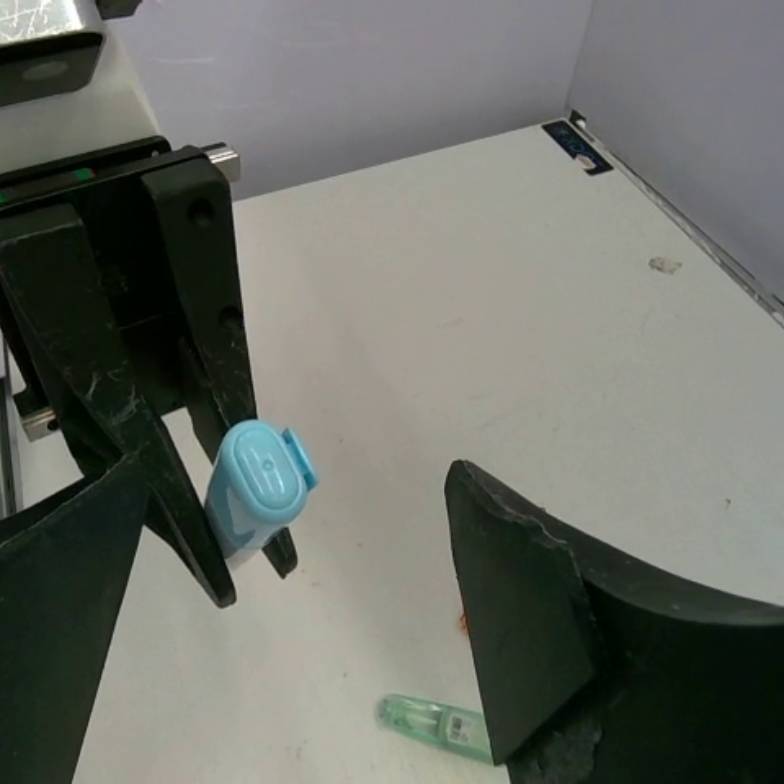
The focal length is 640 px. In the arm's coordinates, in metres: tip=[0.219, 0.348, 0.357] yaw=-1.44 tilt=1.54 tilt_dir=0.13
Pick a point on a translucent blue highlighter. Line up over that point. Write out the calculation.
Translucent blue highlighter: at (262, 482)
Where the gripper would land: (295, 472)
Gap right in the image ~ -0.006 m
Gap up in the image ~ -0.011 m
Image right, in the arm's axes = (cos(yaw), sin(yaw)) = (cos(-1.44), sin(-1.44)) = (0.130, -0.991)
Image up, in the arm's axes = (-sin(yaw), cos(yaw)) = (0.991, 0.130)
Move = gap right * image right + gap up * image up = -0.006 * (0.130, -0.991) + (-0.011) * (0.991, 0.130) = (-0.012, 0.005) m
New position = tip + move = (0.219, 0.348) + (-0.012, 0.005) = (0.207, 0.353) m
Length of the move = sqrt((-0.012)**2 + 0.005**2) = 0.013 m
Lined up already (within 0.02 m)? 0.013 < 0.02, so yes
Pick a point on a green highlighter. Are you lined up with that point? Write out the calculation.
Green highlighter: at (458, 730)
Where the gripper would land: (295, 472)
Gap right in the image ~ 0.084 m
Gap up in the image ~ 0.004 m
Image right, in the arm's axes = (cos(yaw), sin(yaw)) = (cos(-1.44), sin(-1.44)) = (0.130, -0.991)
Image up, in the arm's axes = (-sin(yaw), cos(yaw)) = (0.991, 0.130)
Move = gap right * image right + gap up * image up = 0.084 * (0.130, -0.991) + 0.004 * (0.991, 0.130) = (0.015, -0.083) m
New position = tip + move = (0.219, 0.348) + (0.015, -0.083) = (0.234, 0.265) m
Length of the move = sqrt(0.015**2 + (-0.083)**2) = 0.084 m
Lined up (within 0.02 m)? 0.084 >= 0.02, so no
